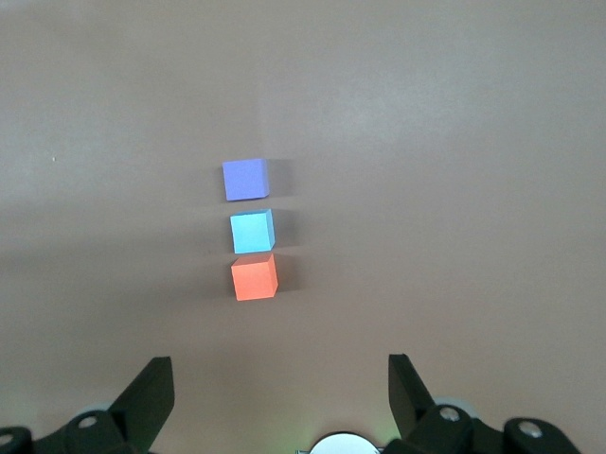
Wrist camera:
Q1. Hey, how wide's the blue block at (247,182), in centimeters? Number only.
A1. 6.7

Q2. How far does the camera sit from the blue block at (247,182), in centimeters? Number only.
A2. 57.3

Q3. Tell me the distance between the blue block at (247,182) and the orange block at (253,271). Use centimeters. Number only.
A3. 14.6

